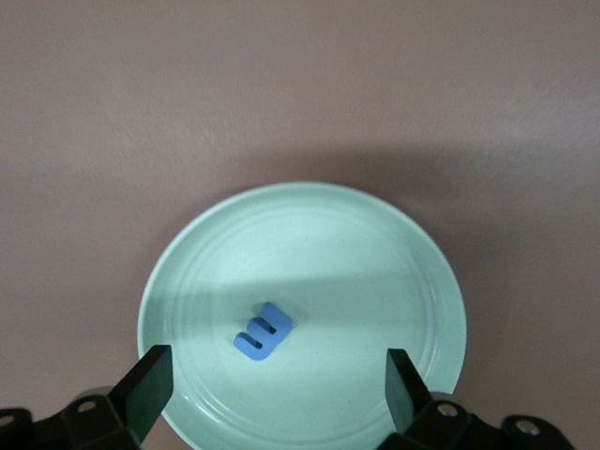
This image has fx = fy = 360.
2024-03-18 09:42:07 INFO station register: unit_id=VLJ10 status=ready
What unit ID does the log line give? VLJ10
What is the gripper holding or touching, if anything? It isn't holding anything.
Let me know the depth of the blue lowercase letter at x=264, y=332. I'd estimate 0.235 metres.
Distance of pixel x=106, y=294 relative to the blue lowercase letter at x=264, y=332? Close to 0.109 metres.
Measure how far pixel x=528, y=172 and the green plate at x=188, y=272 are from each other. Estimated: 0.224 metres.
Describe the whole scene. A round, pale green plate sits on a plain brownish surface, with a small blue letter-shaped piece lying on it. Two black gripper fingers reach in from the bottom corners of the view. A soft shadow falls across the surface behind the plate.
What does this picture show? It shows an open black gripper over a pale green plate with a small blue letter-shaped piece on it.
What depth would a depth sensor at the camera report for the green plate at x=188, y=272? The camera is 0.225 metres from the green plate at x=188, y=272.
